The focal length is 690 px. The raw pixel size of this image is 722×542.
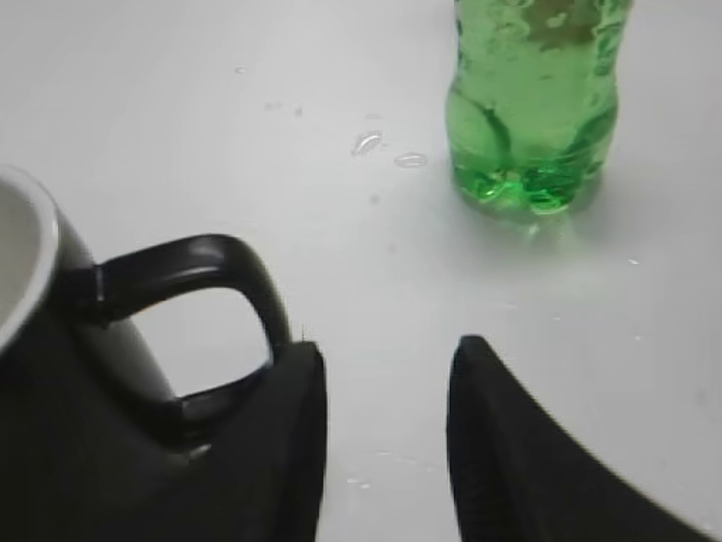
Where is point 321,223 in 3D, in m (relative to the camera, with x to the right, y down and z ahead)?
(-0.015, -0.018, 0.270)

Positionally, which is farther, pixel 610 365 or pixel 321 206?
pixel 321 206

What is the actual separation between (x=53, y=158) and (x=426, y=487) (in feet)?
0.77

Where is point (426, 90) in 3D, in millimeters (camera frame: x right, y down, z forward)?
(31, -86, 327)

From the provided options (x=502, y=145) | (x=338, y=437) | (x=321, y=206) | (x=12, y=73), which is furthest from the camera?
(x=12, y=73)

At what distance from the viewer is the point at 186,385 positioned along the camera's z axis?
22.6 centimetres

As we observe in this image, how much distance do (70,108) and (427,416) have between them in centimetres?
25.4

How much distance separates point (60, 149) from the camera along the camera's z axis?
1.080ft

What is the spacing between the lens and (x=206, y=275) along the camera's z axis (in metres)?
0.13

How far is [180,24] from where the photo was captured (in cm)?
40.8

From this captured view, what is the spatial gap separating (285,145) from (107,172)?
3.10 inches

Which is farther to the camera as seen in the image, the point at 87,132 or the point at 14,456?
the point at 87,132

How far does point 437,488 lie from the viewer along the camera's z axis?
0.19 meters

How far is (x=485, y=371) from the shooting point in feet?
0.34

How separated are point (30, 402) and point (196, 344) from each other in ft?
0.39

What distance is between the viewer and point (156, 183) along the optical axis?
30.1cm

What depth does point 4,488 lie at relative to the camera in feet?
0.39

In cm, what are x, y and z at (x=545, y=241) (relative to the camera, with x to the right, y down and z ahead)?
(6.7, -1.0, 24.8)

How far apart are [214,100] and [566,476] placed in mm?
300

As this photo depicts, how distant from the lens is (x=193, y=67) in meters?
0.37

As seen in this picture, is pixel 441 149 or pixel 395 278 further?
pixel 441 149

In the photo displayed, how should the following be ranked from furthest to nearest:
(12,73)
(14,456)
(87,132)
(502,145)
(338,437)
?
(12,73)
(87,132)
(502,145)
(338,437)
(14,456)

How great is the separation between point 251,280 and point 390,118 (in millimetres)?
194
